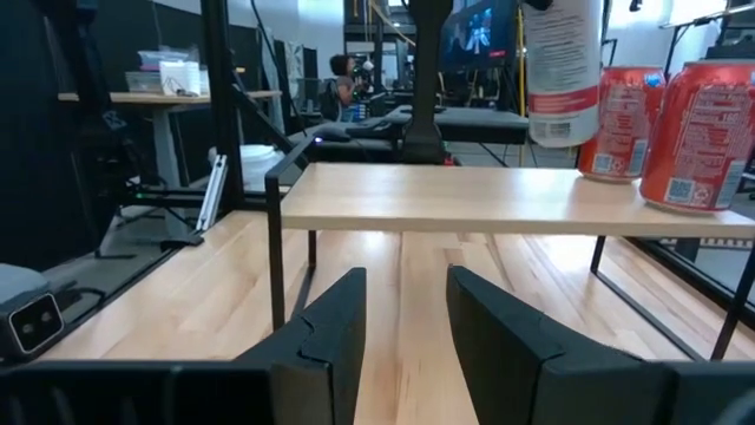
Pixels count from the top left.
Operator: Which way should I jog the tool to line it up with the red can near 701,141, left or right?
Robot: right
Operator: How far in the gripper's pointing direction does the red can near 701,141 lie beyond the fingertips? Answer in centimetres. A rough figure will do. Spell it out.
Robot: twenty centimetres
